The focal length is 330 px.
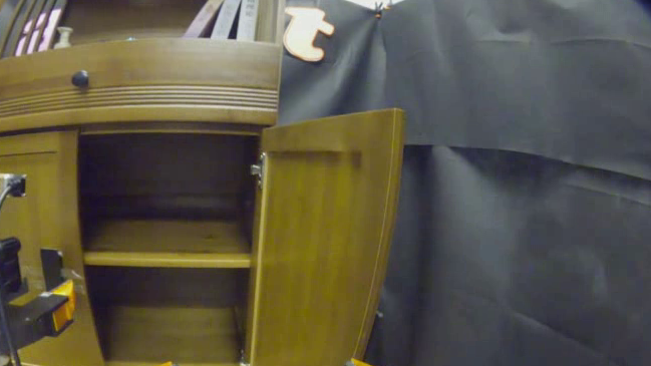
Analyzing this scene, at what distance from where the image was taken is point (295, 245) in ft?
1.090

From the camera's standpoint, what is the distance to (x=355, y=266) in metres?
0.230

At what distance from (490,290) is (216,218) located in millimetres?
718

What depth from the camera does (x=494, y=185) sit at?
2.483ft

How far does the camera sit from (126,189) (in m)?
0.671

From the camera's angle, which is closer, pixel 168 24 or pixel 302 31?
pixel 168 24

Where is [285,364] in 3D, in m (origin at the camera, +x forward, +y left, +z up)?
(0.328, 0.041, -0.250)

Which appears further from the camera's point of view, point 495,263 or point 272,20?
point 495,263

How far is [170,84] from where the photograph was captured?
0.391m

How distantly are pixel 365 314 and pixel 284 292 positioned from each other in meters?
0.165

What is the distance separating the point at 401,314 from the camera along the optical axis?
101.2cm

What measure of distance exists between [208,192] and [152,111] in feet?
1.349

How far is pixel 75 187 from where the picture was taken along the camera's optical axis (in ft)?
1.151

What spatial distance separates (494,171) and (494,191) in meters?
0.056

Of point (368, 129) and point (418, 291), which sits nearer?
point (368, 129)

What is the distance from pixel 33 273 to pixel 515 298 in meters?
1.001

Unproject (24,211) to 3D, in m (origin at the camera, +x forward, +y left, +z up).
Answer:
(0.315, 0.438, -0.019)

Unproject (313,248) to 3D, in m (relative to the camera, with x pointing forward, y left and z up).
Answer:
(0.295, 0.011, -0.070)

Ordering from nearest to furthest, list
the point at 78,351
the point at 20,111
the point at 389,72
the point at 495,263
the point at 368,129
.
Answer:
the point at 368,129
the point at 20,111
the point at 78,351
the point at 495,263
the point at 389,72

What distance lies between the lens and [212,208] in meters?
0.767

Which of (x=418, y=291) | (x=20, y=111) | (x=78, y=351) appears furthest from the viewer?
(x=418, y=291)

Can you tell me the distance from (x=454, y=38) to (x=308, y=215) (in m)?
0.927

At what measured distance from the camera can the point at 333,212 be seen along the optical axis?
10.50 inches
